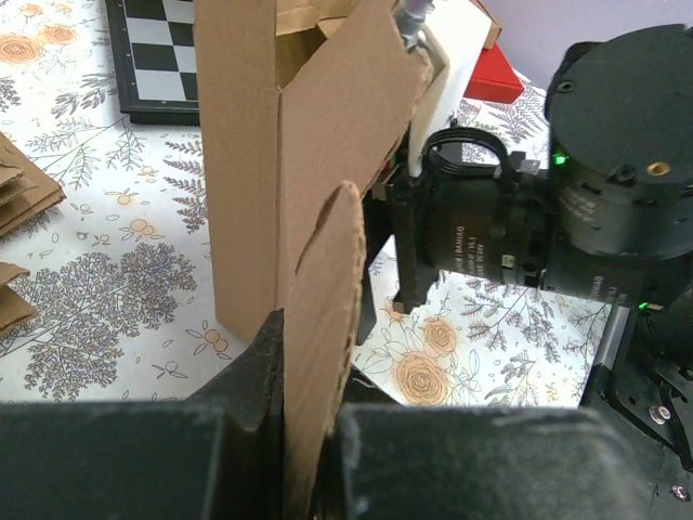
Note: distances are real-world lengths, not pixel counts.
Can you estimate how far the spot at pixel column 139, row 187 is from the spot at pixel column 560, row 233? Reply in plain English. It comes to 27.4 cm.
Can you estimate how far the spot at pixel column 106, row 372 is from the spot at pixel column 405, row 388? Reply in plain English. It comes to 18.9 cm.
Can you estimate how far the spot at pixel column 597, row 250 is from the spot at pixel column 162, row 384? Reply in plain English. It comes to 22.7 cm.
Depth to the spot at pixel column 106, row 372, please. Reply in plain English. Somewhere near 25.2 cm.
